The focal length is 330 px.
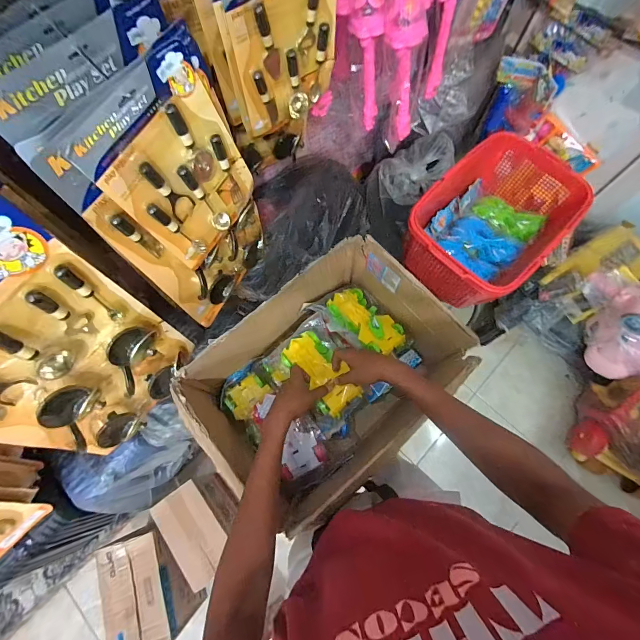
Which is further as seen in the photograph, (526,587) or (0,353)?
(0,353)

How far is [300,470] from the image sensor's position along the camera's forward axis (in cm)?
64.5

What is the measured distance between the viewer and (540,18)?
3.674ft

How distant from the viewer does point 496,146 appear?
2.760ft

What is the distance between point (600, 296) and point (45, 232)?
1.35 metres

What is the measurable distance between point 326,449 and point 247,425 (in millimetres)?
171

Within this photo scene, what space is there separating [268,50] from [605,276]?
42.87 inches

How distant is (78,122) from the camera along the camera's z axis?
390mm

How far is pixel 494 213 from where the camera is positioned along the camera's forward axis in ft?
2.90

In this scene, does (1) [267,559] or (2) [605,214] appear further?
(2) [605,214]

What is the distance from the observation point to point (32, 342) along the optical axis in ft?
1.49

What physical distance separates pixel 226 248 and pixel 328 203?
0.49m

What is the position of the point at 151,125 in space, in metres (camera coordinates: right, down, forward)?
(-0.232, -0.268, 0.459)

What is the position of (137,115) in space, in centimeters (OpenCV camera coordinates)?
(-23.5, -26.4, 42.9)

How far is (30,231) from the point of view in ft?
1.30

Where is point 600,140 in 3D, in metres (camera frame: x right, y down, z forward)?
(1.038, -0.663, 1.232)

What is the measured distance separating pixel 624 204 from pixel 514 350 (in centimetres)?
73.1

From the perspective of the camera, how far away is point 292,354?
2.190ft

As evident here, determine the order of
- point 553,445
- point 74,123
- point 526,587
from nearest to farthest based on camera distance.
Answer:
point 526,587, point 74,123, point 553,445

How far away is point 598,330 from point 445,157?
756 mm

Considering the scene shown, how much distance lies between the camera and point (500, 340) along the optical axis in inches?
52.99

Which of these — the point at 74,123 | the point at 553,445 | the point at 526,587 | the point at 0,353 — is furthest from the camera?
the point at 553,445
